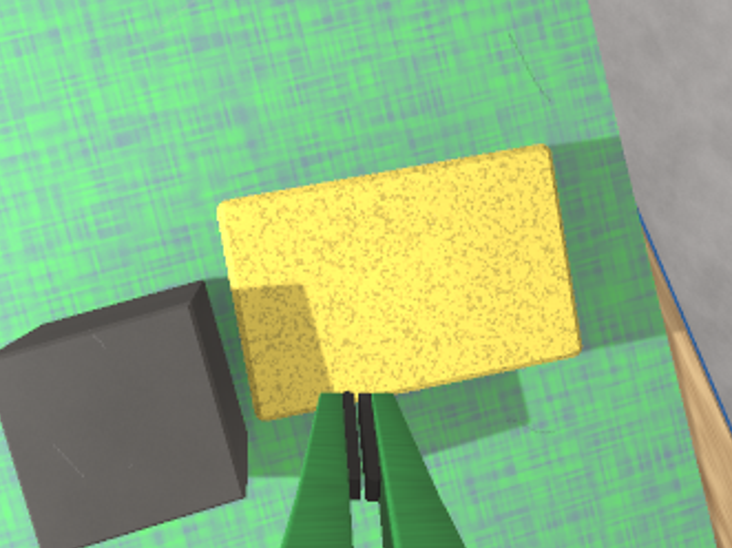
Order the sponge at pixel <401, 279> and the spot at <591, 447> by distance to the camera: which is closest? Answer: It's the sponge at pixel <401, 279>.
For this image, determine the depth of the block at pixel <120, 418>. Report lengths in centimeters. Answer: Roughly 17.4 cm from the viewpoint.
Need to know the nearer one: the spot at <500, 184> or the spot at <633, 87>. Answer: Closer: the spot at <500, 184>
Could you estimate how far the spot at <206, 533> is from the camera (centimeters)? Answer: About 23.5 cm.
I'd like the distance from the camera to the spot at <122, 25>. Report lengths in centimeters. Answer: That's 21.4 cm.
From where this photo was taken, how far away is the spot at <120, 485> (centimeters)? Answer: Depth: 17.6 cm.
